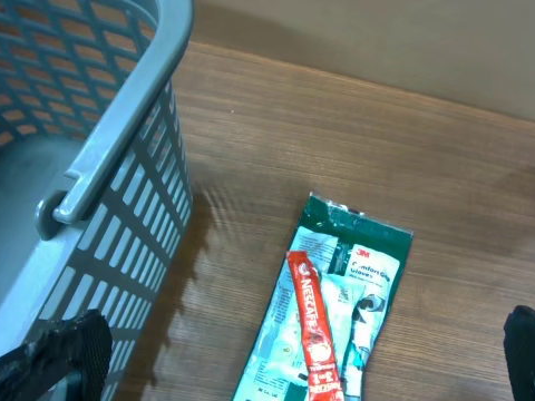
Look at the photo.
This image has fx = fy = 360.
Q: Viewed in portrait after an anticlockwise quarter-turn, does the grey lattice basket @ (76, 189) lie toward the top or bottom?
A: Bottom
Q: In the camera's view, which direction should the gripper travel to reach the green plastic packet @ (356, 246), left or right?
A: Right
